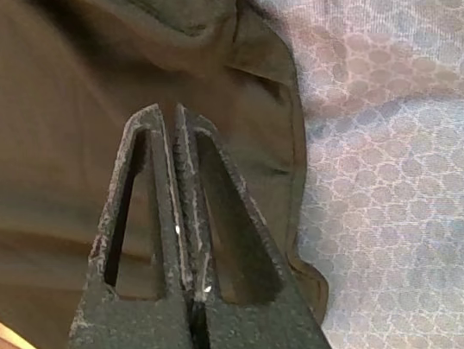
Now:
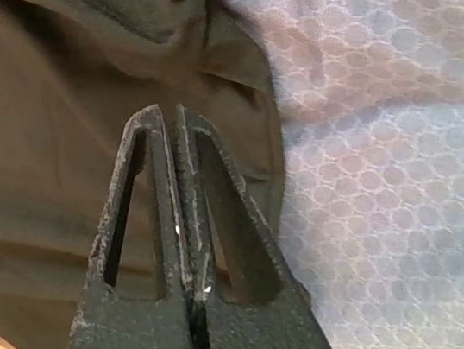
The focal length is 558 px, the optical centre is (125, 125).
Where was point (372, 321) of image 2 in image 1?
[388, 309]
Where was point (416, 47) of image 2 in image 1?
[437, 45]
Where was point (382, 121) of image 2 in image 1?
[402, 115]
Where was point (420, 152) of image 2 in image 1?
[438, 145]
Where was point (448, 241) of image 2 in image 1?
out of view
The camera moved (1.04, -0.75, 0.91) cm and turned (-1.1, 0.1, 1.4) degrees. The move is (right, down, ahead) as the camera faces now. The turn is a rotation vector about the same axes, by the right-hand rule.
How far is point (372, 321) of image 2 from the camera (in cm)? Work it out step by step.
Match in image 1: (388, 309)
Lens distortion: small
Without the rotation = (388, 309) rotated by (1.1, -0.1, -1.4) degrees = (389, 291)
Parallax in y = 291 - 321 = -30 px
Pixels from centre = 291 - 125 = 166 px
Depth = (focal length · move down - pixels from centre · move ahead) / parallax = (558 · (-0.75) - 166 · 0.91) / (-30) = (-418.5 - 151.06) / (-30) = -569.56 / (-30) = 19.0 cm
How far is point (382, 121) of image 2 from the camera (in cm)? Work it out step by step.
Match in image 1: (402, 115)
Lens distortion: small
Without the rotation = (402, 115) rotated by (1.1, -0.1, -1.4) degrees = (401, 98)
Parallax in y = 98 - 121 = -23 px
Pixels from centre = 98 - 125 = -27 px
Depth = (focal length · move down - pixels from centre · move ahead) / parallax = (558 · (-0.75) - (-27) · 0.91) / (-23) = (-418.5 - (-24.57)) / (-23) = -393.93 / (-23) = 17.1 cm
